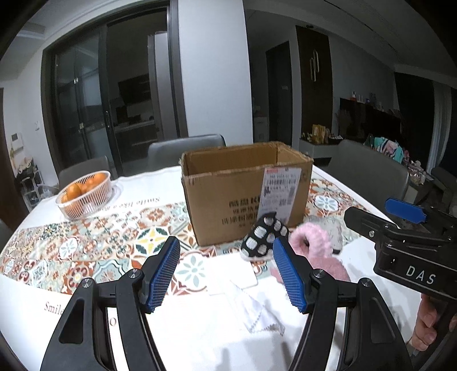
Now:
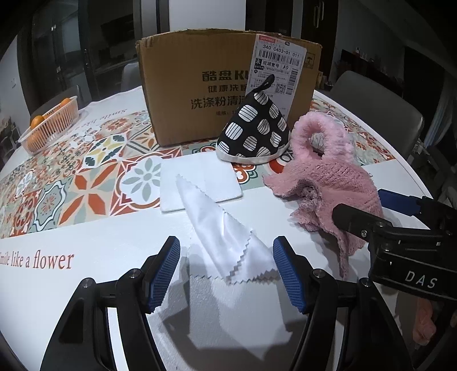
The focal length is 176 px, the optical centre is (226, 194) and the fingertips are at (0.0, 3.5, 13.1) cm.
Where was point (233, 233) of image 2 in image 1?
[253, 307]
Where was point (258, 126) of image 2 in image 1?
[267, 238]
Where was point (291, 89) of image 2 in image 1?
[291, 200]
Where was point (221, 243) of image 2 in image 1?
[246, 312]
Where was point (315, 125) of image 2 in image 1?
[303, 236]
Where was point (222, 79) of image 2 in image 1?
[242, 204]
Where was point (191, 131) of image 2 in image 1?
[221, 236]
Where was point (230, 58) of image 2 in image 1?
[247, 190]
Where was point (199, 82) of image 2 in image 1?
[227, 208]
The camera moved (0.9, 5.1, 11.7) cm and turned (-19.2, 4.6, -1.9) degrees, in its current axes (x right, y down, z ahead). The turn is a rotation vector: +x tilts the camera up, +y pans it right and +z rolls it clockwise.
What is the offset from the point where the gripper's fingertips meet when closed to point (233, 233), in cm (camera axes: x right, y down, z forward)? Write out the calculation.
Same point in image 1: (253, 307)
Lens distortion: too large to triangulate
Estimated depth ≈ 13.4 cm
Right of the camera = (x - centre x) * depth / focal length = (233 - 226) * 13.4 / 176 = 0.5 cm
Down from the camera = (y - centre y) * depth / focal length = (233 - 194) * 13.4 / 176 = 3.0 cm
Offset = (right, down, depth) - fingertips = (0.5, 3.0, 13.4) - (0.0, 3.5, 13.1) = (0.5, -0.5, 0.3) cm
Between the fingers? yes
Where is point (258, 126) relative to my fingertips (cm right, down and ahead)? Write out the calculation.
Same point in image 1: (267, 238)
Lens distortion: too large to triangulate
Estimated depth ≈ 17.5 cm
Right of the camera ≈ 3.4 cm
Down from the camera ≈ -7.2 cm
Offset = (right, down, depth) - fingertips = (3.4, -7.2, 17.5) - (0.0, 3.5, 13.1) = (3.4, -10.7, 4.4) cm
Between the fingers? no
